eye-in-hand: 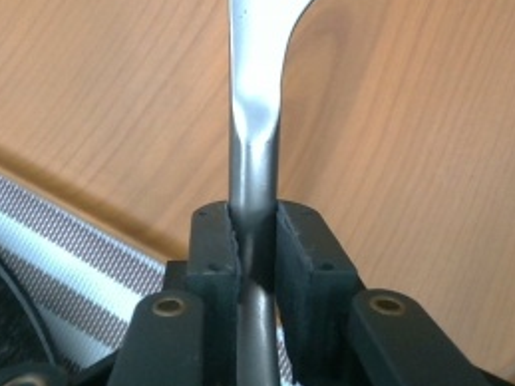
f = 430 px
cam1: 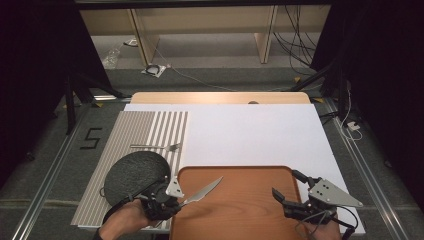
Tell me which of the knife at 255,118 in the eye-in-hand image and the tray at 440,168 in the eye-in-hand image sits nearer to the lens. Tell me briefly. Going with the knife.
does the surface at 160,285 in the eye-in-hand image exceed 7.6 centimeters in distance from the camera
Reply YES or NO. YES
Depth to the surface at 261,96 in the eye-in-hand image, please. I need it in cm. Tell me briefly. Somewhere near 9.1 centimeters.
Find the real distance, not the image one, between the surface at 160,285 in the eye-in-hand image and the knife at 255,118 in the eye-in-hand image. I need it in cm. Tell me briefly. Just about 9.2 centimeters.
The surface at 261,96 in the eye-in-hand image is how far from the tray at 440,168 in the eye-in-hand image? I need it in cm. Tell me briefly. Roughly 10.4 centimeters in a straight line.
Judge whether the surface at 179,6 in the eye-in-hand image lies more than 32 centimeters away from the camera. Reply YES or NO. NO
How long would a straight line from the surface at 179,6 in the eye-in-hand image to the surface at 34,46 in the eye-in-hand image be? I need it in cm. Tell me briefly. Looks like 6.0 centimeters.
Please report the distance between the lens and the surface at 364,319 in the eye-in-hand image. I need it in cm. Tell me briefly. Its depth is about 6.5 centimeters.
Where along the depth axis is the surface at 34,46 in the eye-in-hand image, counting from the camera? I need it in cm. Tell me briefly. It's roughly 16.5 centimeters from the lens.
